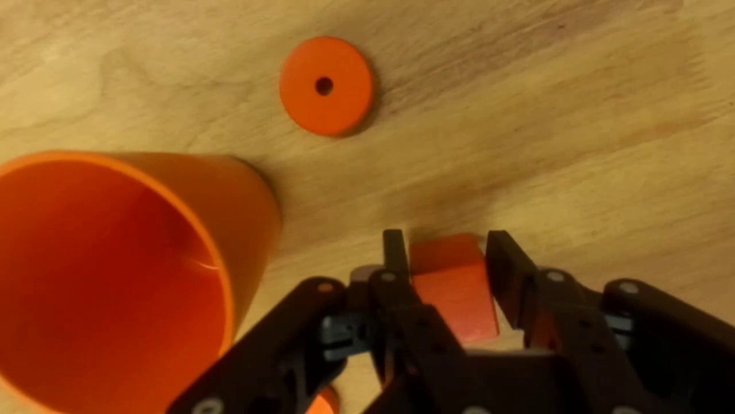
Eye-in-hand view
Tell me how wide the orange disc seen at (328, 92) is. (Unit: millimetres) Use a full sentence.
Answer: The width across the orange disc seen at (328, 92) works out to 36 mm.
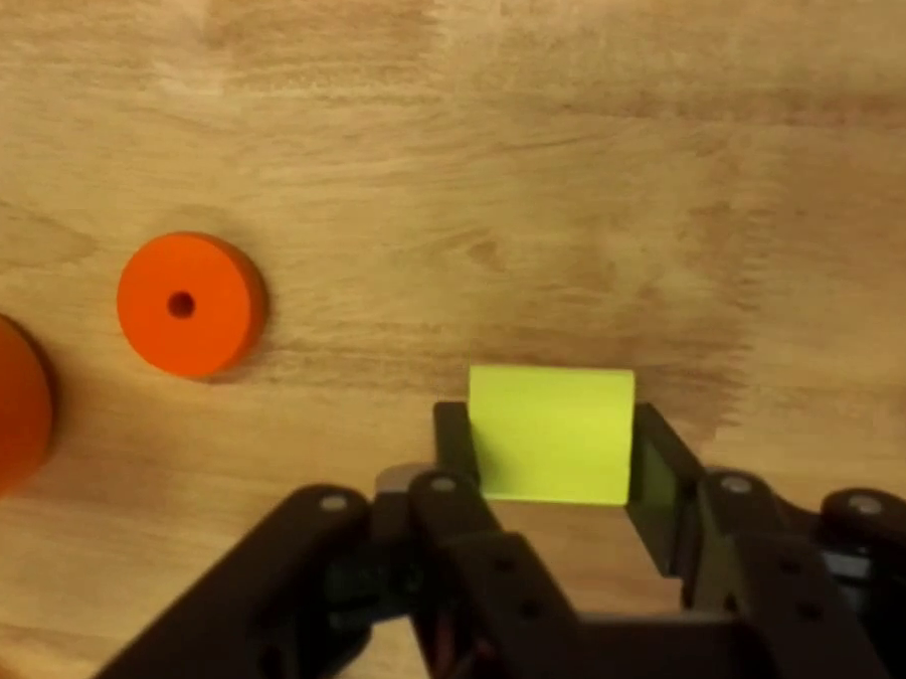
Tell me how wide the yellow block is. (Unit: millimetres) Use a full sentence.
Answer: The width across the yellow block works out to 33 mm.
